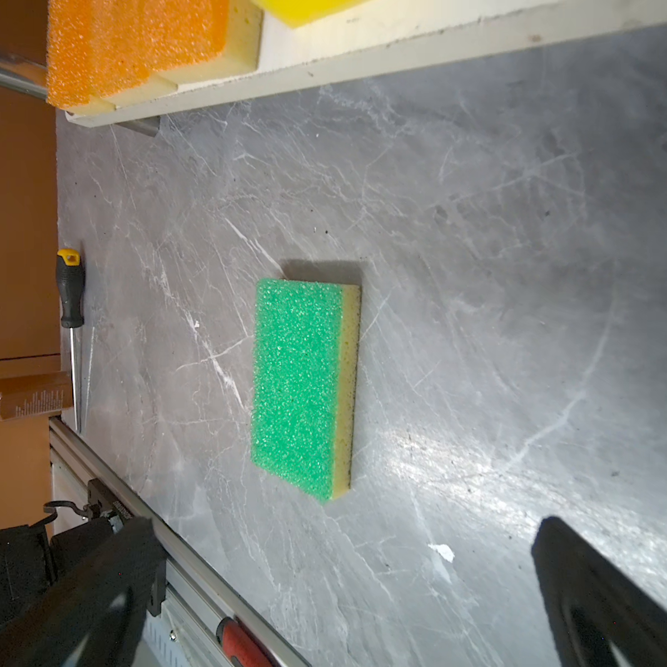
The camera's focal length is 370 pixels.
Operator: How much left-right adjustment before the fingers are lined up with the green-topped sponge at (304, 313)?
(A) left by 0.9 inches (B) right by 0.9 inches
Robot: A
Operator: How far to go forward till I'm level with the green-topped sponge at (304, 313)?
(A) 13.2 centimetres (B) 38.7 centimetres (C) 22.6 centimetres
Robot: A
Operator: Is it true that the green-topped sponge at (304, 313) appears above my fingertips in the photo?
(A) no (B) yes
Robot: B
